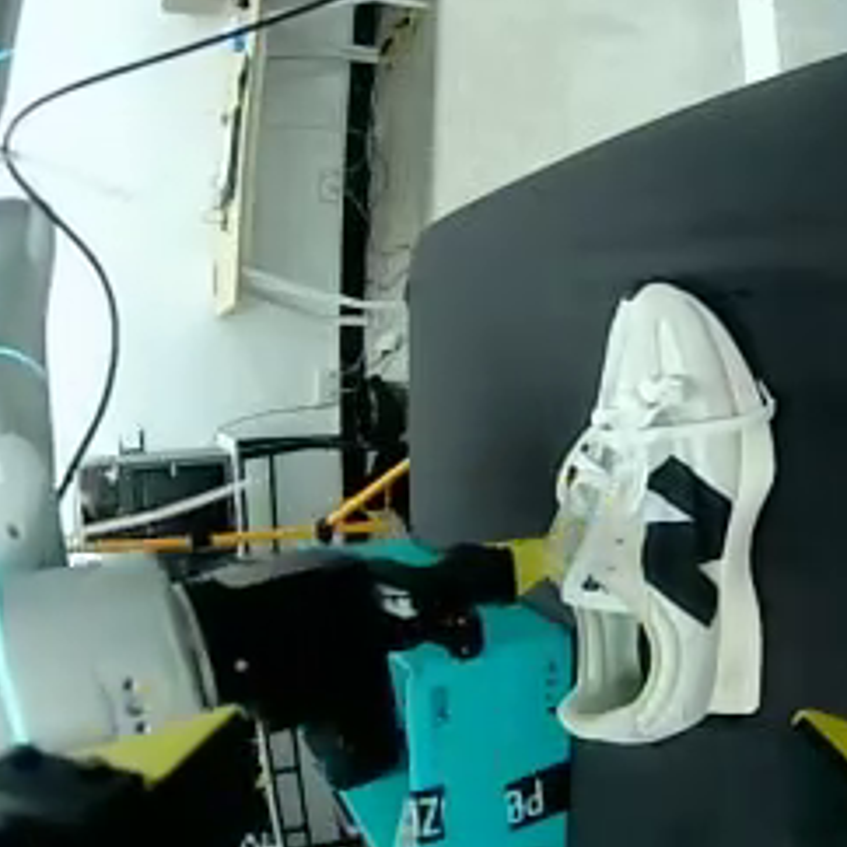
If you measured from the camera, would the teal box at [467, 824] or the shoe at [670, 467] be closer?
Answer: shoe
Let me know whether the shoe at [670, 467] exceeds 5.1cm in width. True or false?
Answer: true
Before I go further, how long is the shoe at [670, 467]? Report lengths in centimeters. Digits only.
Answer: 27.4
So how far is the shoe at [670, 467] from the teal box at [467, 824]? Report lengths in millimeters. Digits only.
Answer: 389
